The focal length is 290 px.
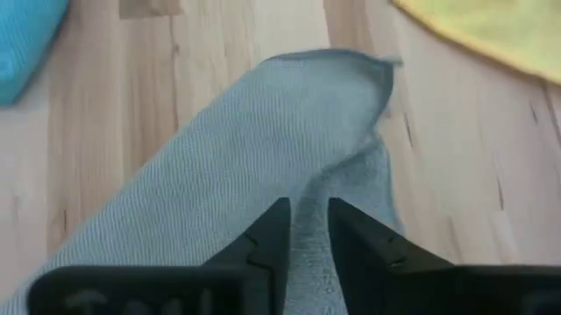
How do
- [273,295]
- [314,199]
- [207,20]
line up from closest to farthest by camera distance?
1. [273,295]
2. [314,199]
3. [207,20]

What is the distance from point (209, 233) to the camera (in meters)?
0.153

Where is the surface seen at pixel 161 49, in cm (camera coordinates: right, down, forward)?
(-7.5, -6.9, 17.7)

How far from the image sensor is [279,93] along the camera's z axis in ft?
0.545

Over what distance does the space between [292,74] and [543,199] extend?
165mm

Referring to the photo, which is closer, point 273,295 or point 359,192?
point 273,295

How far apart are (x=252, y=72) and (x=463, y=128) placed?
13.2 cm

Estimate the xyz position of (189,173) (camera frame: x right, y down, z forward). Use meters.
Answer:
(-0.051, 0.008, 0.157)

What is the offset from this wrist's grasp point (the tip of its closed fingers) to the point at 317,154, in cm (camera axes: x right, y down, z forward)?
(0.9, -2.1, 4.9)

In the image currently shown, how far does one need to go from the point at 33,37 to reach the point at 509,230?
0.296 meters

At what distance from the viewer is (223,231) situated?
0.503 ft

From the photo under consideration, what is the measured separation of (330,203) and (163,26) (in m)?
0.157

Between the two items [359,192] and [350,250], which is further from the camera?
[359,192]

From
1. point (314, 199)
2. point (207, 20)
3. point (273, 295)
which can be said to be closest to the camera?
point (273, 295)

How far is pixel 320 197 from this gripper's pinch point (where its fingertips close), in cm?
4.9

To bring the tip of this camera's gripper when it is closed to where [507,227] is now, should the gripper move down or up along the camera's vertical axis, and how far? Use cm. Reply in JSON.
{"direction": "down", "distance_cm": 2.1}

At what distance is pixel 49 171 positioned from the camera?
16.3 centimetres

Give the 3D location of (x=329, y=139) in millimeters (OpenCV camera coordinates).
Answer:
(26, -11, 160)

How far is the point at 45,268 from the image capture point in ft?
0.500

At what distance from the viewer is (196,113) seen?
0.559ft

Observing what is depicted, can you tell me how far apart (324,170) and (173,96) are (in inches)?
3.97

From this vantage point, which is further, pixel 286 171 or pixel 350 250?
pixel 286 171

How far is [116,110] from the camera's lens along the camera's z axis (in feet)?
0.557

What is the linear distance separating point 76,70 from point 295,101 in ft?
0.449

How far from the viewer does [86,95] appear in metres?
0.171

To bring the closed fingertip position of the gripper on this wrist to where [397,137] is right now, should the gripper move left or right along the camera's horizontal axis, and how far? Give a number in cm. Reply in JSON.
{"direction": "right", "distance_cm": 5.8}

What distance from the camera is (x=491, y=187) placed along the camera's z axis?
0.544ft
